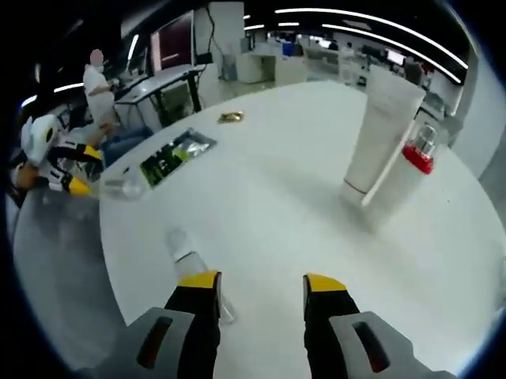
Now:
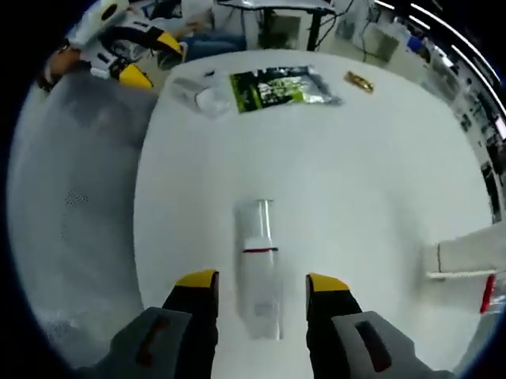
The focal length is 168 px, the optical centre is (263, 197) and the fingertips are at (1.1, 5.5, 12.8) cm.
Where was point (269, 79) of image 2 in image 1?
[164, 154]
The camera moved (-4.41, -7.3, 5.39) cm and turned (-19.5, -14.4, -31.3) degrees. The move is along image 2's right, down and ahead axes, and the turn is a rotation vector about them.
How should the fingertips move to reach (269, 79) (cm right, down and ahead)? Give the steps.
Match in image 1: (164, 154)
Lens distortion: too large to triangulate
Depth ≈ 22.2 cm
Right of the camera ≈ 0.9 cm
Down from the camera ≈ -19.2 cm
Offset = (right, down, depth) - fingertips = (0.9, -19.2, 22.2) - (1.1, 5.5, 12.8) = (-0.2, -24.7, 9.4) cm
Between the fingers? no
